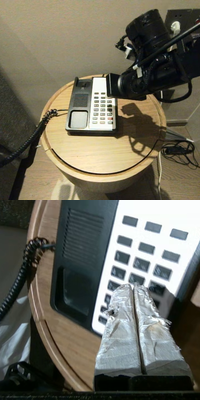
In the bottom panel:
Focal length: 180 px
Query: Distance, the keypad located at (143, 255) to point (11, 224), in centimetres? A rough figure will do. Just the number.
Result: 52
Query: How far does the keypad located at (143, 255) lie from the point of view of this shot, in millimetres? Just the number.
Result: 150
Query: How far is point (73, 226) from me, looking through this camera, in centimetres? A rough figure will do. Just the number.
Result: 18
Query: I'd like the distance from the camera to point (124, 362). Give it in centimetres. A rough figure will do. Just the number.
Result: 7
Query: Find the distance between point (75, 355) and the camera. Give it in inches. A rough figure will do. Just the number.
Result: 10
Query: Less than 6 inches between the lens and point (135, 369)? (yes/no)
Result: yes
